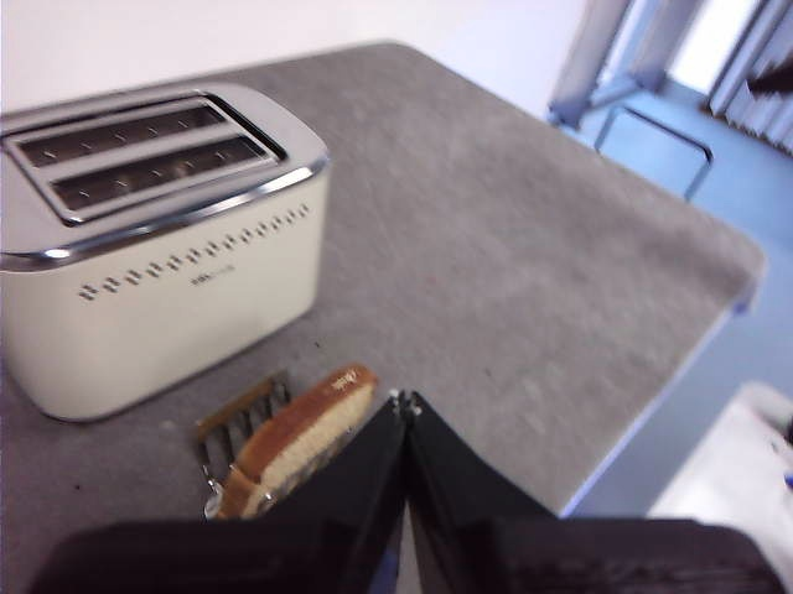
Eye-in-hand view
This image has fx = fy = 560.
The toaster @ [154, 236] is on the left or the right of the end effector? Left.
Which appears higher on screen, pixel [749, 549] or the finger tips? The finger tips.
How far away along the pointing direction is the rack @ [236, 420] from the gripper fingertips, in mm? Around 292 millimetres.
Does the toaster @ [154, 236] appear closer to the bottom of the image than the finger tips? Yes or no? No.
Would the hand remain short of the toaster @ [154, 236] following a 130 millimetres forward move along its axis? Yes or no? Yes.
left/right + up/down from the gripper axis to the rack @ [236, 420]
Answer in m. 0.140 metres left, then 0.184 metres down.
